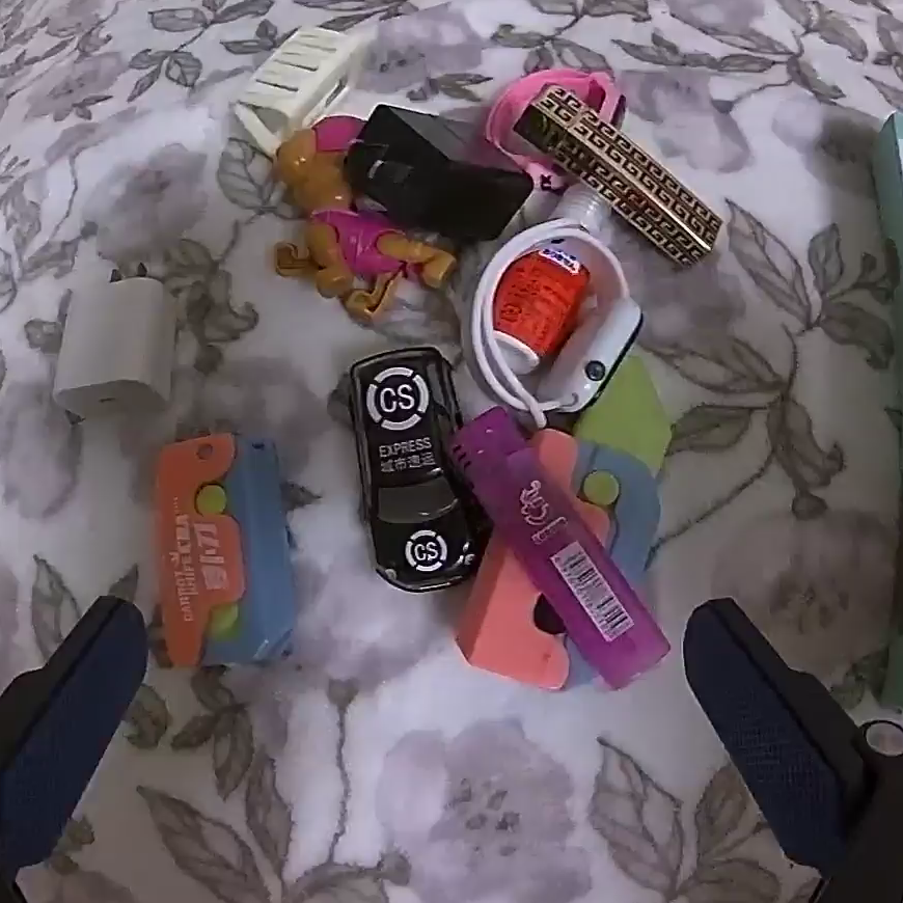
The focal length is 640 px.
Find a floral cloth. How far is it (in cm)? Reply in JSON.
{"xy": [364, 843], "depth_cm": 16.1}
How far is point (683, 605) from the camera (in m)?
0.173
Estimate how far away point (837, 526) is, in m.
0.172
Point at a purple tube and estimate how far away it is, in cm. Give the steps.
Location: (567, 562)
Opposite edges: (524, 569), (586, 525)
Size in the image = √((586 - 524)² + (569 - 525)²) = 76 px
Actual size ≈ 1.9 cm
Depth = focal length × actual size / size in the image = 640 × 1.9 / 76 = 16.0 cm
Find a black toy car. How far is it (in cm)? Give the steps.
Location: (428, 529)
Opposite edges: (385, 353), (441, 586)
Size in the image = √((441 - 385)² + (586 - 353)²) = 240 px
Actual size ≈ 6.9 cm
Depth = focal length × actual size / size in the image = 640 × 6.9 / 240 = 18.4 cm
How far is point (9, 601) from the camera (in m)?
0.202
